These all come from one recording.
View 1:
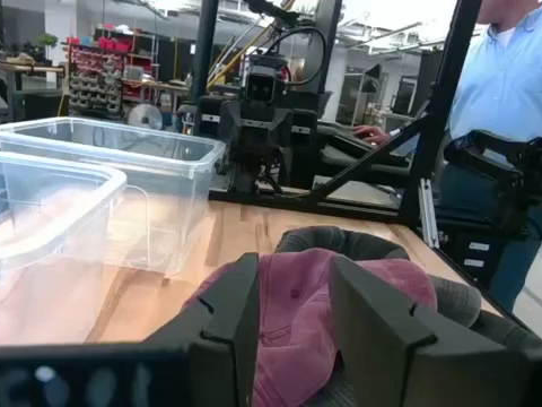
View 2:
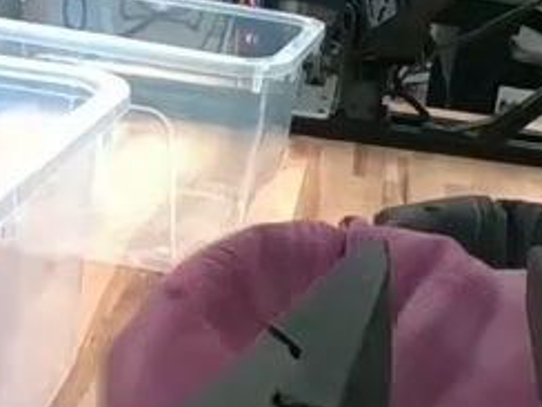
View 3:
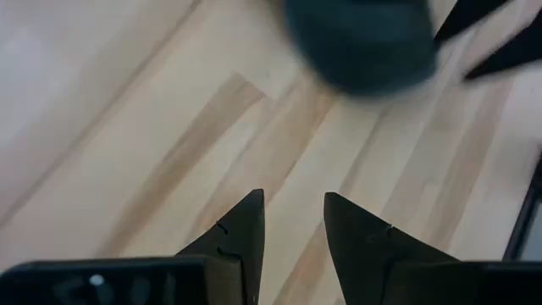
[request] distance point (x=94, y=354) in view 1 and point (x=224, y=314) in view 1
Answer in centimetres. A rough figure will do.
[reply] Close to 4 centimeters.
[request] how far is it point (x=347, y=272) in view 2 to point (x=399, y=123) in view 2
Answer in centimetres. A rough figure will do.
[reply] About 66 centimeters, straight-line.
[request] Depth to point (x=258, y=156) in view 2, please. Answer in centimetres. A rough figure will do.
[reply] I'd say 47 centimeters.
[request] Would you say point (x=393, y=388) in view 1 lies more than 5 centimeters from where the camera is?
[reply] yes
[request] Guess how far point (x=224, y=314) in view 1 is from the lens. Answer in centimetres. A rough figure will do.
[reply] The camera is 7 centimeters from point (x=224, y=314) in view 1.
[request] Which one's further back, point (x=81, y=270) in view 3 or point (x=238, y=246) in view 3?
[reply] Farther: point (x=238, y=246) in view 3
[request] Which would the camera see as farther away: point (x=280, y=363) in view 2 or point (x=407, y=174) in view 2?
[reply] Probably point (x=407, y=174) in view 2.
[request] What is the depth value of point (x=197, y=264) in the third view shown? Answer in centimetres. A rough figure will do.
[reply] The depth is 4 centimeters.
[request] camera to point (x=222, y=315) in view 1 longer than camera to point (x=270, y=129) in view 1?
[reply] no
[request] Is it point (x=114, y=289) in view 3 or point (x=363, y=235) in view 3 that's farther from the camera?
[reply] My answer is point (x=363, y=235) in view 3.
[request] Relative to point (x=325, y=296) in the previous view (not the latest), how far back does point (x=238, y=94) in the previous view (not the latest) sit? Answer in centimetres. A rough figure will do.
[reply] by 36 centimeters
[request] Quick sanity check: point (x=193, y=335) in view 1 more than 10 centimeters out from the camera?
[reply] no
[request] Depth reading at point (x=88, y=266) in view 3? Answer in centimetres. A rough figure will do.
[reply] I'd estimate 4 centimeters.
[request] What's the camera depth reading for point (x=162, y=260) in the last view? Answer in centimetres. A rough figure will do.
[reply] The camera is 4 centimeters from point (x=162, y=260) in the last view.
